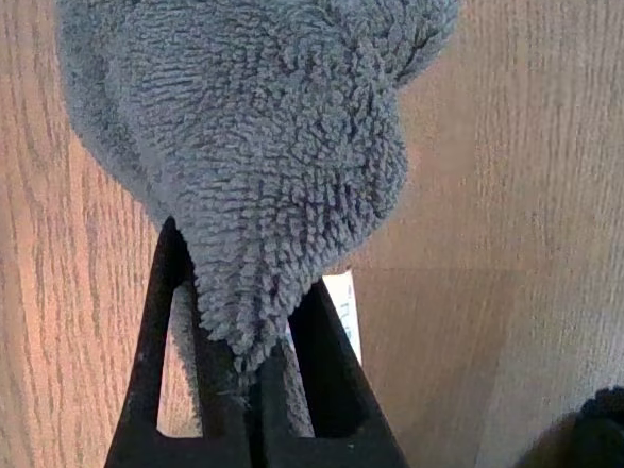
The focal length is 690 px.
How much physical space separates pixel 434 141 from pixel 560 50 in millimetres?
93

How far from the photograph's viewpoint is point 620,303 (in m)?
0.557

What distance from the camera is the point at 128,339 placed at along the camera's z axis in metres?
0.498

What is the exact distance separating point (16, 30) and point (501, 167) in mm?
331

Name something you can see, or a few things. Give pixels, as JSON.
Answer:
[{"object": "cloth", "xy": [242, 103]}]

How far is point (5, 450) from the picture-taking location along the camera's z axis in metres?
0.511

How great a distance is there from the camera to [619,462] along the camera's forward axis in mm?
517

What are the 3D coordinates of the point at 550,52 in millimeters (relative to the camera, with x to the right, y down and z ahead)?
(146, -114, 480)

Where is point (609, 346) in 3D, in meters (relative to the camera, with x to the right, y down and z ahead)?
(0.218, 0.085, 0.570)

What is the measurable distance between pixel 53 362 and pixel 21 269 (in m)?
0.079

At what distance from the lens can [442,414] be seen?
0.569 metres

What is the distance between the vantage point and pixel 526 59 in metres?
0.479

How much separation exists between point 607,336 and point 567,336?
0.030 m

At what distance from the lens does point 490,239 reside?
520 millimetres

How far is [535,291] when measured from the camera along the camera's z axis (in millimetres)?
541
